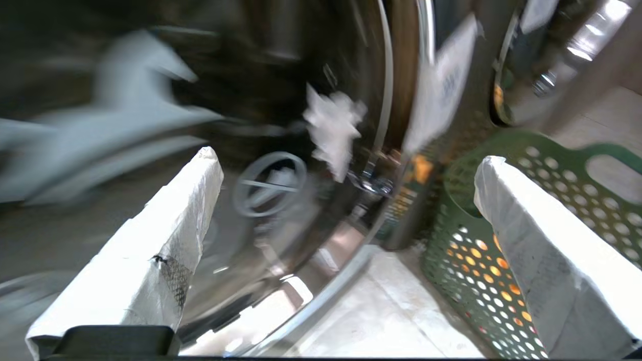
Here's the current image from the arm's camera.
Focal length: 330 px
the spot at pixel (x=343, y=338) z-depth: 65.8 centimetres.
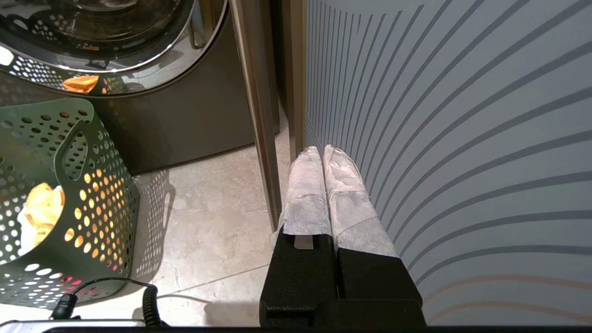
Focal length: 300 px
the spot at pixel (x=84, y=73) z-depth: 61.6 centimetres.
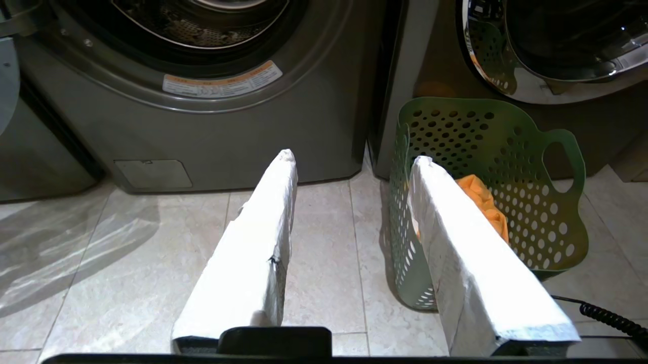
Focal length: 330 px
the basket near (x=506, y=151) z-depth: 71.2 centimetres.
